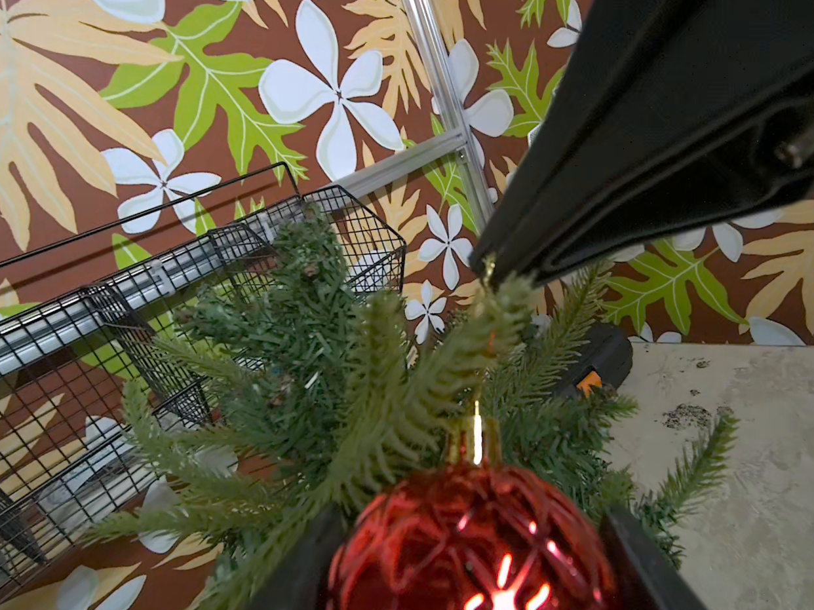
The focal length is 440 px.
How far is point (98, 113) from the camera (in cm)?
40.4
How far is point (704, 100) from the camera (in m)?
0.070
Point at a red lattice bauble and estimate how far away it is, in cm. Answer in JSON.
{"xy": [474, 589], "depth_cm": 6.1}
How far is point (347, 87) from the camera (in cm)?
63.0
